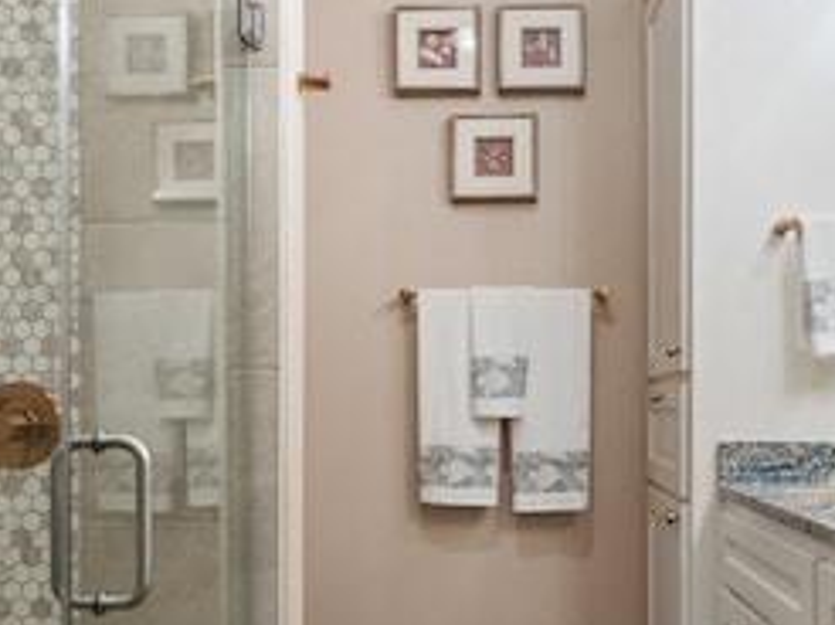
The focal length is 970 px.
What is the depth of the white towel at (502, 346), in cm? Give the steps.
Edge pixels: (499, 287), (499, 420)
Actual size ~ 37.8 cm
Apparent size = 420 - 287 = 133 px
Distance = focal length * actual size / apparent size = 970 * 37.8 / 133 = 275.7 cm
